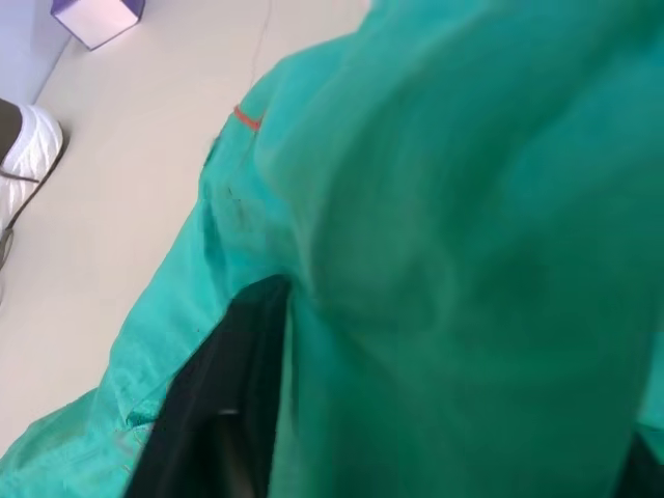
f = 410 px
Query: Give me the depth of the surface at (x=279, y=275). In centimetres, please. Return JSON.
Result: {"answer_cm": 8.7}
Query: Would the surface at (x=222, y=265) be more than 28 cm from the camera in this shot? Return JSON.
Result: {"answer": false}
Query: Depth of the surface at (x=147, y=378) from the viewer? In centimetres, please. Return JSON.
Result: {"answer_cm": 12.8}
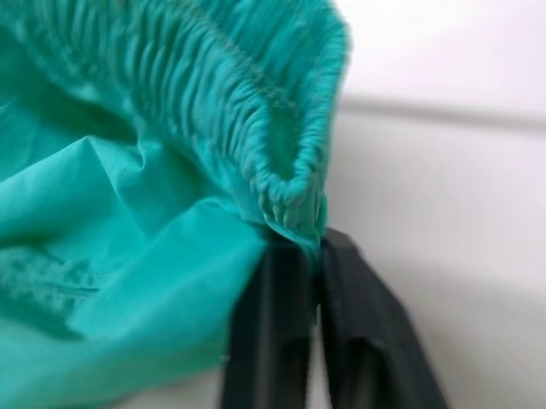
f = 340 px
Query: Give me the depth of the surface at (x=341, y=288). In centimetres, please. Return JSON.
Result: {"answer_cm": 6.9}
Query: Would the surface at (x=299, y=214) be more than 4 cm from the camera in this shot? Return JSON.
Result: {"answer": true}
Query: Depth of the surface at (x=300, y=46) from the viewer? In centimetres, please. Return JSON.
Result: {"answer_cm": 8.5}
